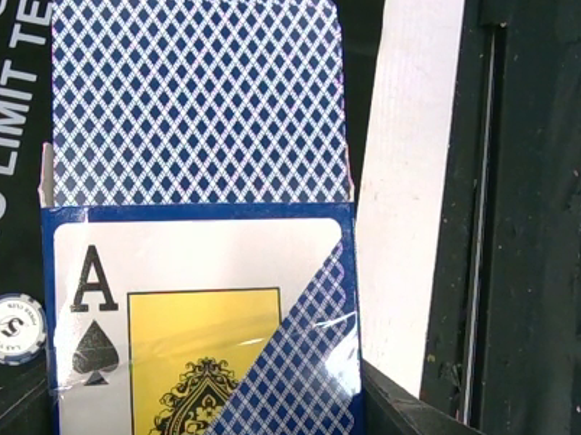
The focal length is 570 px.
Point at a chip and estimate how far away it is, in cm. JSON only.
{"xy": [12, 320], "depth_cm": 33.4}
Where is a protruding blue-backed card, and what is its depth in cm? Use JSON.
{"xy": [195, 96], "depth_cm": 12.2}
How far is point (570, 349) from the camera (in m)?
0.38
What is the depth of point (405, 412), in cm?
10.2
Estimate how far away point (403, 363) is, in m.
0.37
